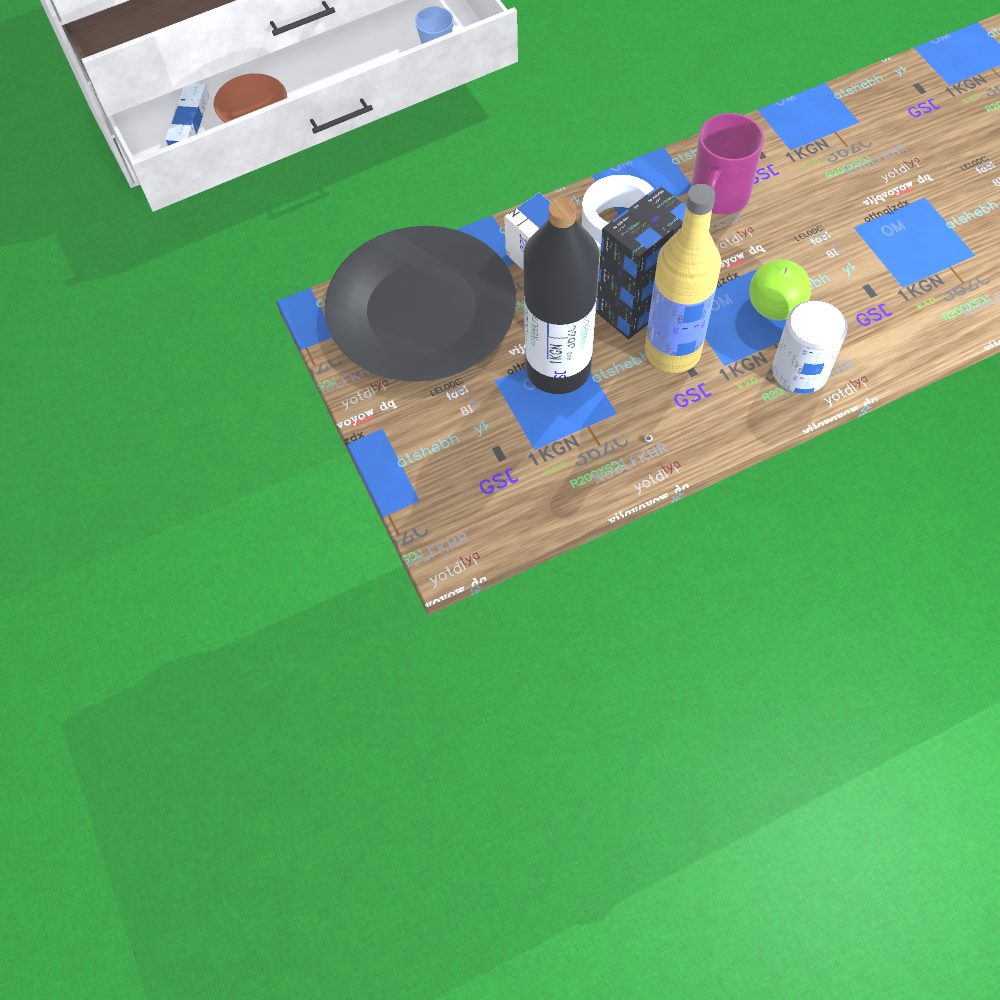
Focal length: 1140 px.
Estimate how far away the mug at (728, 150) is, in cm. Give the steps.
Physical size: about 13.7 cm
Opposite edges: (713, 213), (737, 114)
Apparent size = sqrt((737 - 713)^2 + (213 - 114)^2) = 102 px
Depth = focal length * physical size / apparent size = 1140 * 13.7 / 102 = 153.1 cm
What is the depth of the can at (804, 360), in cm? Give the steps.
Physical size: about 12.3 cm
Opposite edges: (794, 392), (824, 302)
Apparent size = sqrt((824 - 794)^2 + (392 - 302)^2) = 95 px
Depth = focal length * physical size / apparent size = 1140 * 12.3 / 95 = 147.6 cm
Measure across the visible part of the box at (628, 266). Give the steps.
Physical size: about 19.2 cm
Opposite edges: (609, 322), (656, 187)
Apparent size = sqrt((656 - 609)^2 + (322 - 187)^2) = 143 px
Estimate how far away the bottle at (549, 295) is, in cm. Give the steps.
Physical size: about 8.5 cm
Opposite edges: (524, 295), (596, 295)
Apparent size = 596 - 524 = 72 px
Depth = focal length * physical size / apparent size = 1140 * 8.5 / 72 = 134.6 cm
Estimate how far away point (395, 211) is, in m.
2.53
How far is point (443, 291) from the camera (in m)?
1.58
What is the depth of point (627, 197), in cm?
162.3
